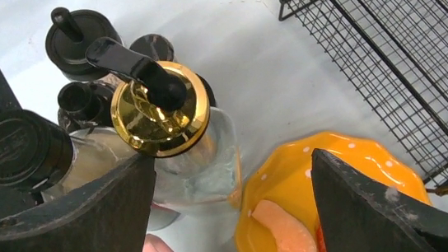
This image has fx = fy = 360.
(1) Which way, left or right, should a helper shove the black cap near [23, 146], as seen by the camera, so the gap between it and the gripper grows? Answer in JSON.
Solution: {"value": "left"}
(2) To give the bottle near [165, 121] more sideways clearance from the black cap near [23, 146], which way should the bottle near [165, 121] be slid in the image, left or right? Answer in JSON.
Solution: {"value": "right"}
